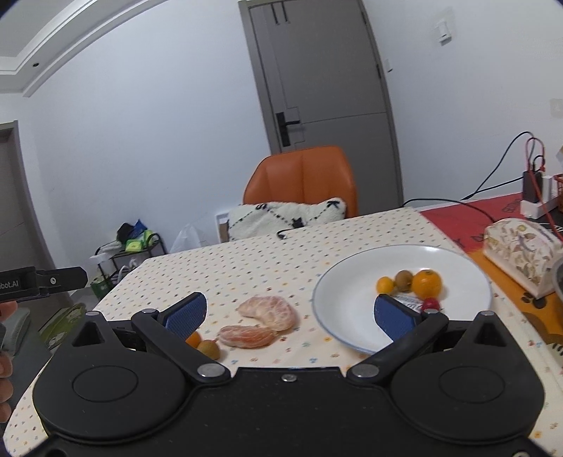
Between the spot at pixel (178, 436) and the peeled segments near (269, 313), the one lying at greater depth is the peeled segments near (269, 313).
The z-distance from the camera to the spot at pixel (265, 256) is 21 inches.
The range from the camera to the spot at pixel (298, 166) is 42 inches.
